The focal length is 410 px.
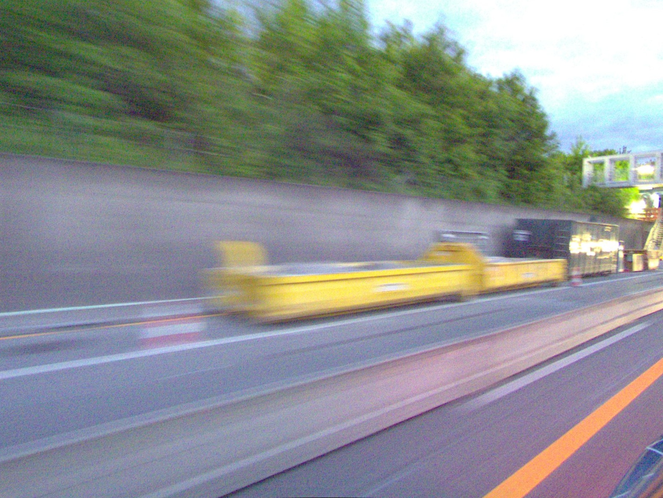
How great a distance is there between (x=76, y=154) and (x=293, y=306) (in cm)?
662

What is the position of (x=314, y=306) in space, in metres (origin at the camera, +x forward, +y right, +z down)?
(7.38, -0.30, 1.00)

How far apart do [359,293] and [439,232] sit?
9.44 meters

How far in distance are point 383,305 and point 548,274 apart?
7.91 m

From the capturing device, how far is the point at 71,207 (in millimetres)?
8317

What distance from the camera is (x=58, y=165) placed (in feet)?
26.4

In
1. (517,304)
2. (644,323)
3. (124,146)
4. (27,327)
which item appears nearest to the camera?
(27,327)

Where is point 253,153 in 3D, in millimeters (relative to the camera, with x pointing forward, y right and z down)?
(11614, -2205, -2605)

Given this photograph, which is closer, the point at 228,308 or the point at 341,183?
the point at 228,308

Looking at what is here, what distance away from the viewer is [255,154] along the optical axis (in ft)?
41.8

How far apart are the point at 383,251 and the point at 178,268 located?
7179 millimetres

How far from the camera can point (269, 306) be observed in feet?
23.3

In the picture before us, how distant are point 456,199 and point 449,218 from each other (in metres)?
0.79

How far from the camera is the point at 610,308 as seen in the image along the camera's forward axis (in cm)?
727

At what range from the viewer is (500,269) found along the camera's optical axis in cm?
1211

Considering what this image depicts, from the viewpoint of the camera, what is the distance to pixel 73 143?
32.5ft

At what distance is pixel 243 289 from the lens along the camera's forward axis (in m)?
8.14

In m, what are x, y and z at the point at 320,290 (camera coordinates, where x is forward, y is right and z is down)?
(7.45, -0.19, 0.72)

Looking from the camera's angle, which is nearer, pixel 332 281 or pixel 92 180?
pixel 332 281

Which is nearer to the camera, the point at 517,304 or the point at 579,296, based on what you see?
the point at 517,304

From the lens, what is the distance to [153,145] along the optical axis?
1274 centimetres

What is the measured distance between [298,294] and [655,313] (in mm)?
8140

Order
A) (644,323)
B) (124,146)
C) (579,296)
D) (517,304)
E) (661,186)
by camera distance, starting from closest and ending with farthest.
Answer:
(644,323) < (517,304) < (124,146) < (579,296) < (661,186)
